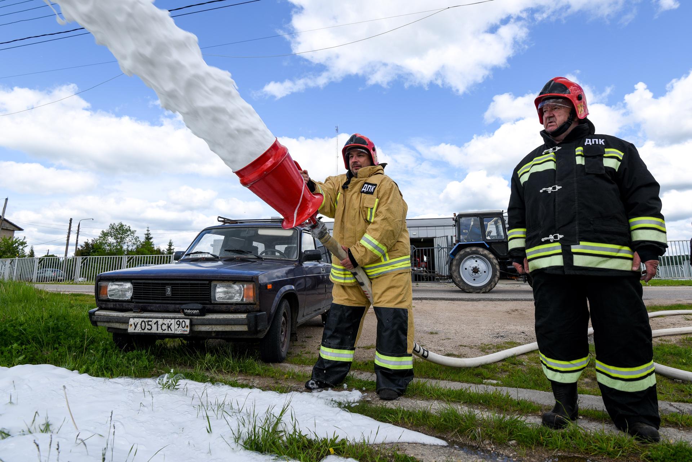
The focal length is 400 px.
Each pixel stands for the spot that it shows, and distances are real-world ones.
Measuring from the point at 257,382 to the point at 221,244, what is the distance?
86.7 inches

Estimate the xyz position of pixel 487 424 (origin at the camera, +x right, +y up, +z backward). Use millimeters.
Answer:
(789, -1077, -2213)

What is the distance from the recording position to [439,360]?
11.3ft

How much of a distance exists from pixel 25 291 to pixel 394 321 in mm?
6854

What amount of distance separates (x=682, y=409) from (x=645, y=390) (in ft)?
2.09

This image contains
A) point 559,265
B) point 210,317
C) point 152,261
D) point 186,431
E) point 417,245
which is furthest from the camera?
point 417,245

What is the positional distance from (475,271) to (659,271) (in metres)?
12.6

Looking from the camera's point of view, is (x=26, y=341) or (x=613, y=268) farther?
(x=26, y=341)

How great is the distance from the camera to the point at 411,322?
321cm

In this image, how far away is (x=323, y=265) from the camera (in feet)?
19.3

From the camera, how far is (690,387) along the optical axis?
9.61 feet

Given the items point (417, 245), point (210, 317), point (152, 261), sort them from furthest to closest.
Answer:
point (417, 245) > point (152, 261) > point (210, 317)

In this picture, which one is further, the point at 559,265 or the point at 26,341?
the point at 26,341

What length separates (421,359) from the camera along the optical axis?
3922mm

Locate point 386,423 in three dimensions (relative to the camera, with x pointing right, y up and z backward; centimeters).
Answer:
(24, -112, -231)

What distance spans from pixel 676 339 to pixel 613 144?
3455mm

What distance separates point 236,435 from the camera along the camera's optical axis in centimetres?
196

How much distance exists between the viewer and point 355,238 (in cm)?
324

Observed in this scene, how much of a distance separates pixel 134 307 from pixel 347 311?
199cm

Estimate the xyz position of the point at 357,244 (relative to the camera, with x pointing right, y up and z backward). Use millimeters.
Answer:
(86, -104, -3020)

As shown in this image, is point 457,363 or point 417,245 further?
point 417,245

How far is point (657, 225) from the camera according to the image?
7.31 feet

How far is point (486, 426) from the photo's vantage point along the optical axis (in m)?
2.20
